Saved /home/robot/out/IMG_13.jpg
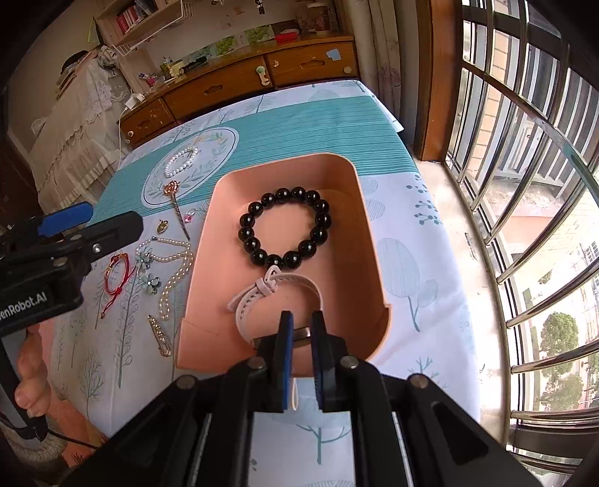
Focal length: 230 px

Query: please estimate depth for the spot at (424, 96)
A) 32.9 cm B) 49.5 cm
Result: B)
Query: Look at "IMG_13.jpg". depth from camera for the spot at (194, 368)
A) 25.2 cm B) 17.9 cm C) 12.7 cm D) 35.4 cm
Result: C)
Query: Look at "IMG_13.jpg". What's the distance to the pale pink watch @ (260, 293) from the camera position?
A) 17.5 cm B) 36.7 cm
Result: A)
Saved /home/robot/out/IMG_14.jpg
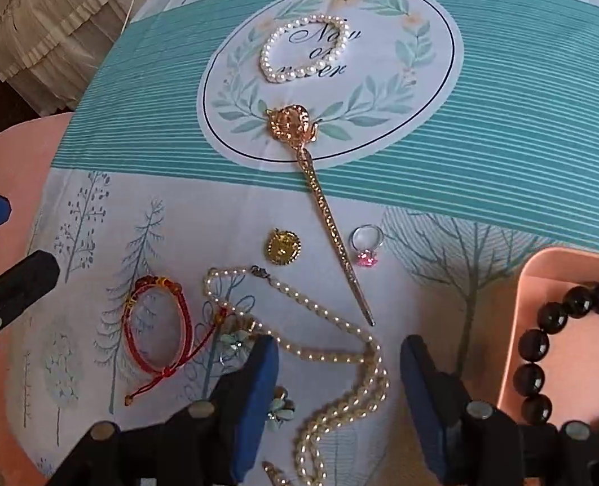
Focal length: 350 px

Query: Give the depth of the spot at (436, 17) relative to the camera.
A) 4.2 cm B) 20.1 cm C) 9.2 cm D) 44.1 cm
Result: B)
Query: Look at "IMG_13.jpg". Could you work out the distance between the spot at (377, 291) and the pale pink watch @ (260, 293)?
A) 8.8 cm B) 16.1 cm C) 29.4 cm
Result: A)
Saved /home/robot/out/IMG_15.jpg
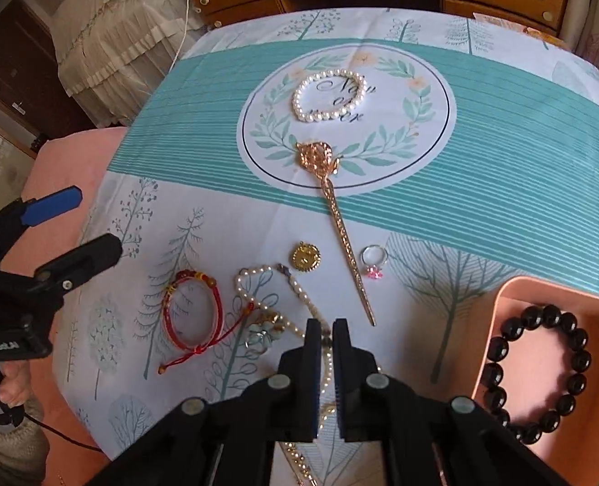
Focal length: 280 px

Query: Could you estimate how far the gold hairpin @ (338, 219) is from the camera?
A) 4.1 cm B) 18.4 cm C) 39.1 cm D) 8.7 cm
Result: B)
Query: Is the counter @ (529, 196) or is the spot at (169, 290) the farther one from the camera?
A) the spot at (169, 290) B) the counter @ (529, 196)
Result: A)
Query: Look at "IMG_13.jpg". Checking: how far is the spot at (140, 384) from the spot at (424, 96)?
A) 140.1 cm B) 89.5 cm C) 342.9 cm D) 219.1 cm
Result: B)
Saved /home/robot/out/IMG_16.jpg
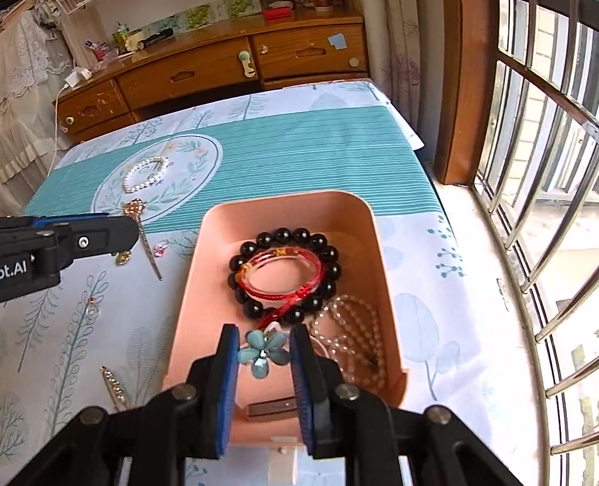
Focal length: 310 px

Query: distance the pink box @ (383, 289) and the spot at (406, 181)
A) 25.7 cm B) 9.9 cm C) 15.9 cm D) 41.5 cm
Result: C)
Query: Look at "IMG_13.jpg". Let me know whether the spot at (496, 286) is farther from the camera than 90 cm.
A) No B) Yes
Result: A)
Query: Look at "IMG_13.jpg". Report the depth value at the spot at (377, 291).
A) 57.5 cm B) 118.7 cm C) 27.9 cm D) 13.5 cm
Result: D)
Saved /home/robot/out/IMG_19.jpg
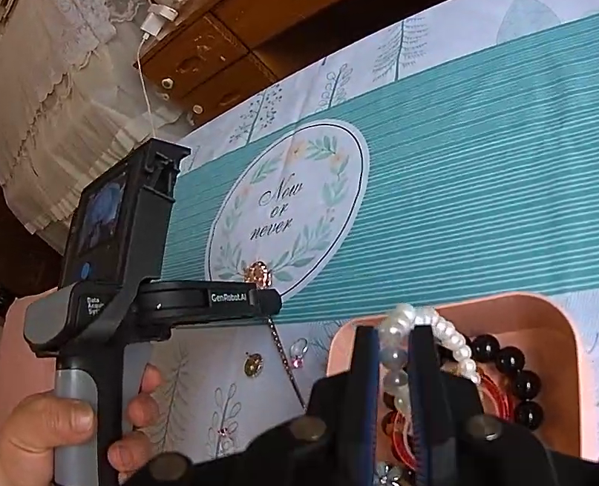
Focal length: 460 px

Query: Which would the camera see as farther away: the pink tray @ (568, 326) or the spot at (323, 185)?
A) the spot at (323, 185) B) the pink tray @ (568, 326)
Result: A)
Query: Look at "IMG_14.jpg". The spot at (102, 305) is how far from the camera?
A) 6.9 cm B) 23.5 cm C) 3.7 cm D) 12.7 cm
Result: B)
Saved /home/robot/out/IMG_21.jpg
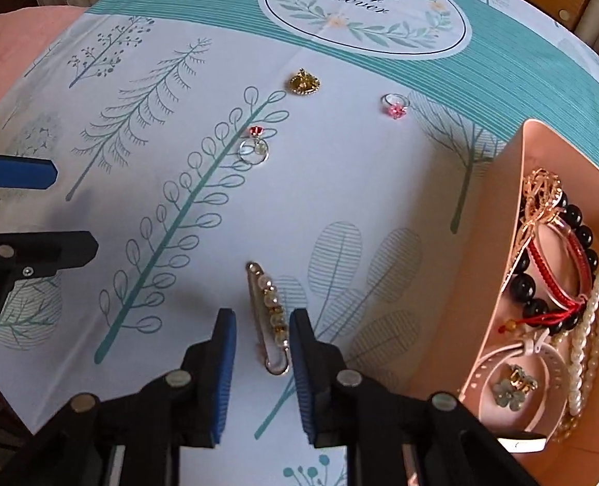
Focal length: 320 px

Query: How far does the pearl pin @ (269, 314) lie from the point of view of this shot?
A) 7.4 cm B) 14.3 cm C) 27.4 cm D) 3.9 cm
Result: B)
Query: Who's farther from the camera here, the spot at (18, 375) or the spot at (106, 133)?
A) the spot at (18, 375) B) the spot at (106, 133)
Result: B)
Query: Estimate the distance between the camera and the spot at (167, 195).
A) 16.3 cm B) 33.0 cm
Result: A)
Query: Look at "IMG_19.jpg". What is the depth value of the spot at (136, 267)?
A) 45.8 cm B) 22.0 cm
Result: B)
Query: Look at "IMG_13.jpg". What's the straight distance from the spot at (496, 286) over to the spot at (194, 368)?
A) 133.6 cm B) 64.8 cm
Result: B)
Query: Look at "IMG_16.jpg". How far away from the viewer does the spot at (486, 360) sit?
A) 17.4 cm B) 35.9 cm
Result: A)
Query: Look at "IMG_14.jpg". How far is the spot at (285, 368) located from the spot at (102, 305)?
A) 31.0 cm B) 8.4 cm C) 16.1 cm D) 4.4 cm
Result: C)
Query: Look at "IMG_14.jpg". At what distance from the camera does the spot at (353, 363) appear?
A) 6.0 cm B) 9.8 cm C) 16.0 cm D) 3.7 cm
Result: C)
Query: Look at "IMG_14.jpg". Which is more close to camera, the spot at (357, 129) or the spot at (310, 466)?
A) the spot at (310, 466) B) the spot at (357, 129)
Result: A)
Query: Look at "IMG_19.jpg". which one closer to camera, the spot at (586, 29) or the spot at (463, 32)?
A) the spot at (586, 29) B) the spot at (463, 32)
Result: A)
